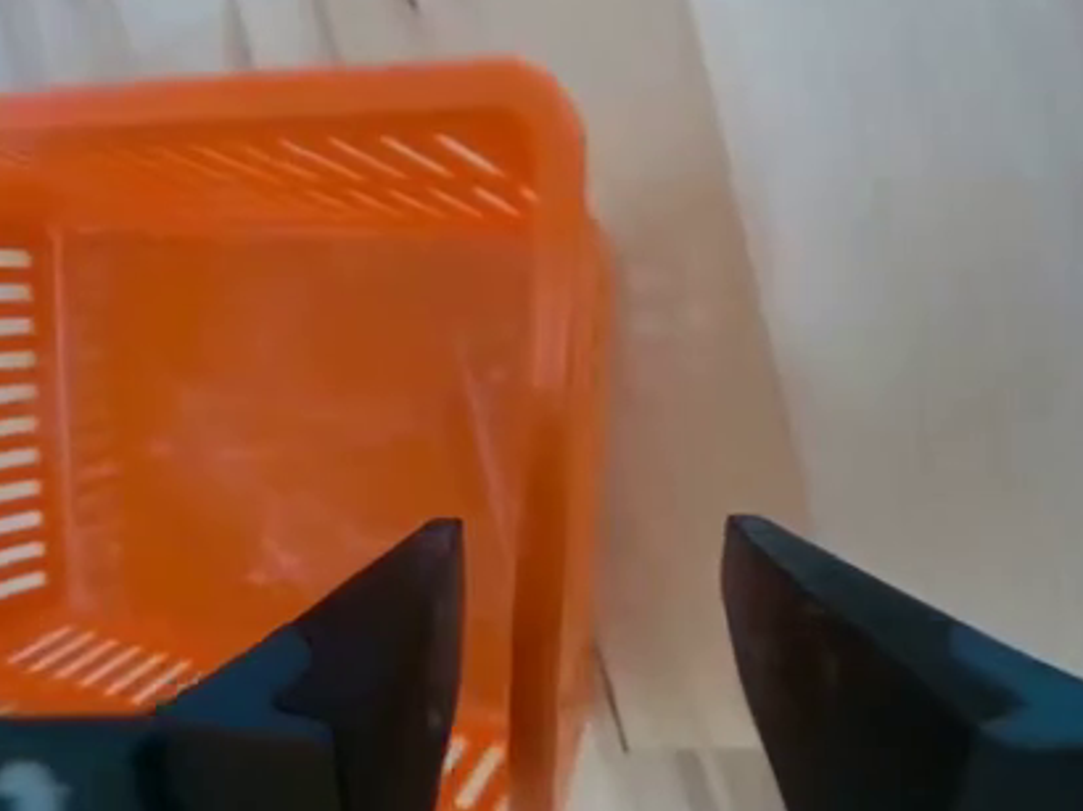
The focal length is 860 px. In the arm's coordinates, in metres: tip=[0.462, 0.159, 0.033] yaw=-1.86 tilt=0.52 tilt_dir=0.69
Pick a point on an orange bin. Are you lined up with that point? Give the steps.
Orange bin: pixel (149, 334)
Where the gripper would land: (600, 556)
Gap right in the picture ≈ -0.100 m
Gap up in the picture ≈ 0.030 m
Picture right, in the arm's axes = (cos(yaw), sin(yaw)) = (cos(-1.86), sin(-1.86)) = (-0.285, -0.958)
Picture up, in the arm's axes = (-sin(yaw), cos(yaw)) = (0.958, -0.285)
Move = gap right × picture right + gap up × picture up = -0.100 × (-0.285, -0.958) + 0.030 × (0.958, -0.285) = (0.057, 0.087) m
New position = tip + move = (0.462, 0.159) + (0.057, 0.087) = (0.519, 0.246) m
Length of the move = √(0.057² + 0.087²) = 0.104 m
Lined up (within 0.02 m)? 0.104 ≥ 0.02, so no
